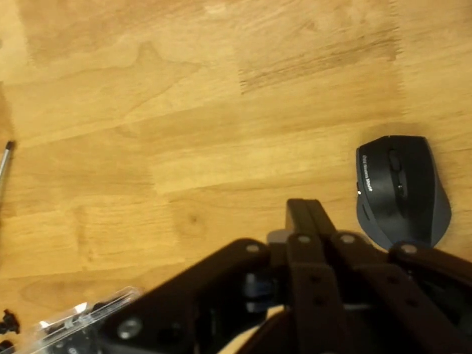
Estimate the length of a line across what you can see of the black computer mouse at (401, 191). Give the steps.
Physical size ≈ 6.5 cm
Opposite edges: (358, 194), (443, 189)
Size in pixels = √((443 - 358)² + (194 - 189)²) = 85 px
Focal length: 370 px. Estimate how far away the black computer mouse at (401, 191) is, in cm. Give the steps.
Depth = focal length × physical size / size in pixels = 370 × 6.5 / 85 = 28.3 cm
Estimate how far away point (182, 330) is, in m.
0.087
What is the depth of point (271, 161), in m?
0.343
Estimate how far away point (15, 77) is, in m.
0.405
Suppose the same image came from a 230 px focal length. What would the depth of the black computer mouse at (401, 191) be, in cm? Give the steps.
Depth = focal length × physical size / size in pixels = 230 × 6.5 / 85 = 17.6 cm
